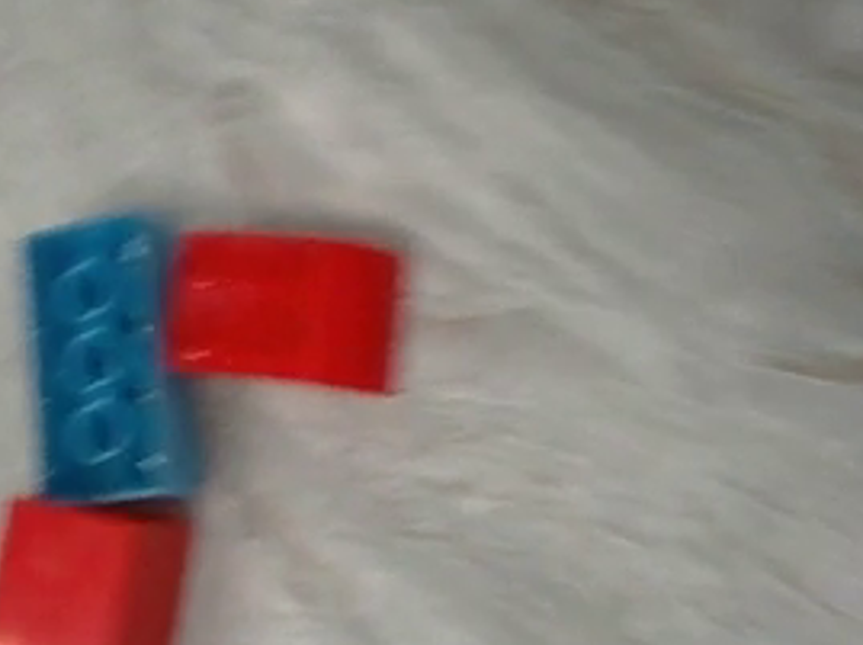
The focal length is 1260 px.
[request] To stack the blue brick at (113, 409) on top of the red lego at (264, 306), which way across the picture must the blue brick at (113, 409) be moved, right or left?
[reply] Right
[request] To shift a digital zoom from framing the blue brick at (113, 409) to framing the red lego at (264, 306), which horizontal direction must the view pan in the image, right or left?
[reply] Right
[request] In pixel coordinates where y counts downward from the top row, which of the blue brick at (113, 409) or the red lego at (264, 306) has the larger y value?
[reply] The blue brick
